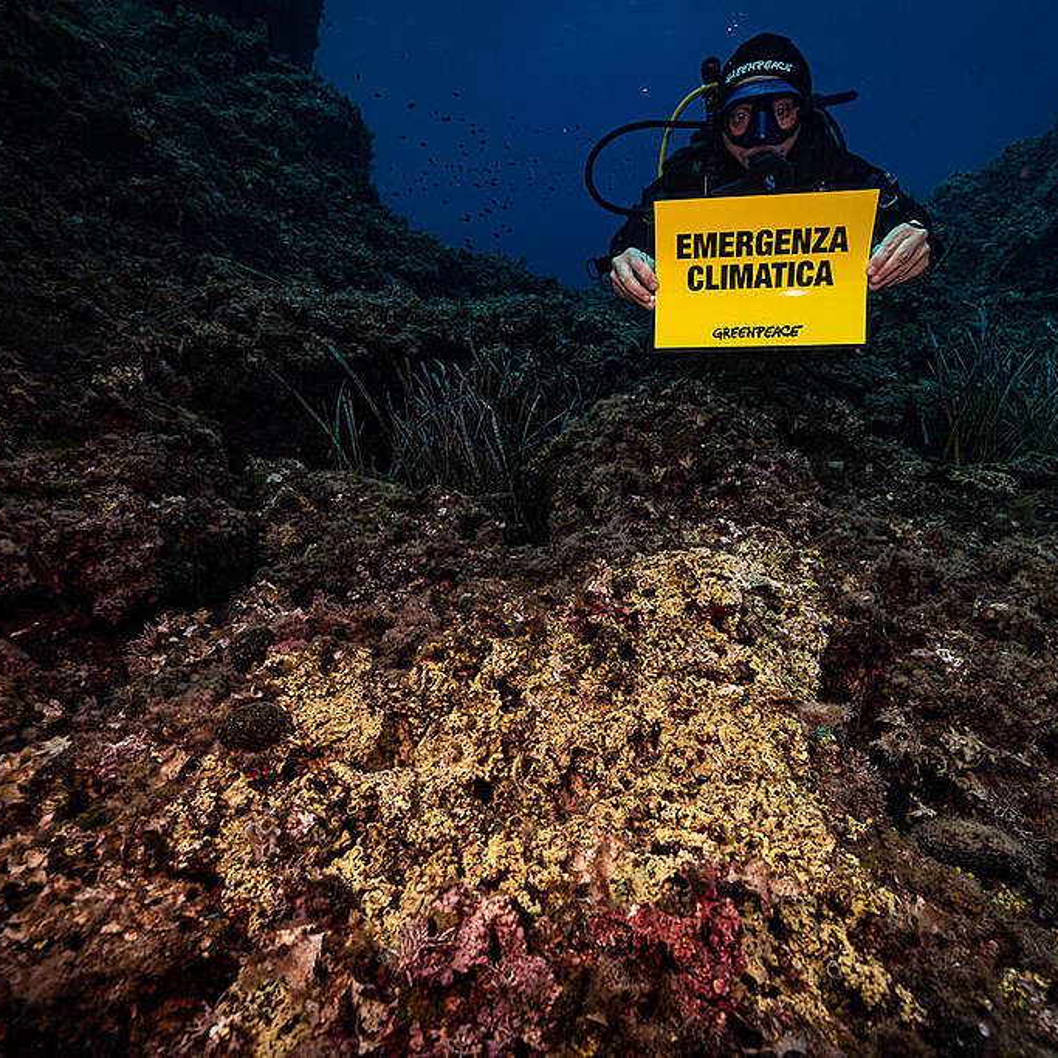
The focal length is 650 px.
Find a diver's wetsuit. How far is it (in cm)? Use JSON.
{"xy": [806, 172], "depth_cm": 142.2}
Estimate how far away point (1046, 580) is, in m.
0.781
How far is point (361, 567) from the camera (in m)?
0.787
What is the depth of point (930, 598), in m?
0.766
